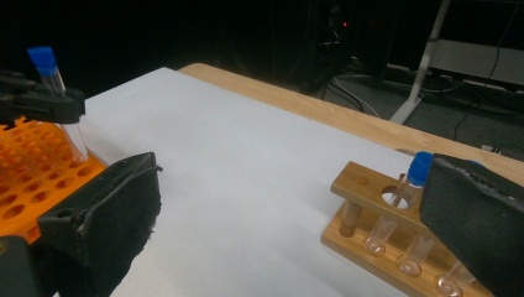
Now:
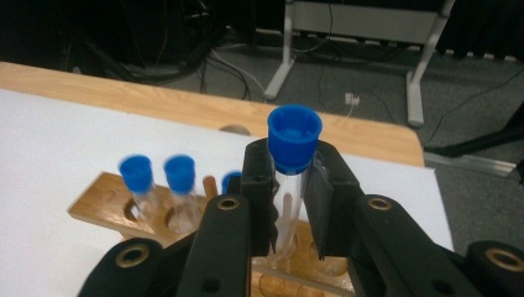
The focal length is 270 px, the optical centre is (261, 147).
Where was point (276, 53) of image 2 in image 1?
[399, 89]
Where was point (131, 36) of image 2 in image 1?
[270, 55]
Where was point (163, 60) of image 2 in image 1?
[290, 79]
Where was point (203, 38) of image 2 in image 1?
[328, 65]
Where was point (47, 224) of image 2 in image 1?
[257, 193]
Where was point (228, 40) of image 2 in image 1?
[350, 69]
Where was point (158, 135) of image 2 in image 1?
[339, 143]
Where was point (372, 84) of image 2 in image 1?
[521, 141]
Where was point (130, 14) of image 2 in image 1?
[274, 36]
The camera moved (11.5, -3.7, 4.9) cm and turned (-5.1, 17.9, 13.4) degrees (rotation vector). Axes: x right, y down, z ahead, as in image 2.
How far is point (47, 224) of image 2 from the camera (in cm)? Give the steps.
Match in image 1: (257, 193)
Lens distortion: small
Without the rotation = (257, 193) rotated by (5.1, -17.9, -13.4) degrees = (179, 180)
Shift in x = 179 - 47 = 132 px
Pixels from centre = 179 - 261 = -82 px
Depth = (focal length * move right - pixels from centre * move ahead) / shift = (270 * 11.5 - (-82) * 4.9) / 132 = (3105 - (-401.8)) / 132 = 3506.8 / 132 = 26.6 cm
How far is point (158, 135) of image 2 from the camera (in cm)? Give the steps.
Match in image 1: (339, 143)
Lens distortion: small
Without the rotation = (339, 143) rotated by (5.1, -17.9, -13.4) degrees = (248, 112)
Shift in x = 248 - 158 = 90 px
Pixels from centre = 248 - 261 = -13 px
Depth = (focal length * move right - pixels from centre * move ahead) / shift = (270 * 11.5 - (-13) * 4.9) / 90 = (3105 - (-63.7)) / 90 = 3168.7 / 90 = 35.2 cm
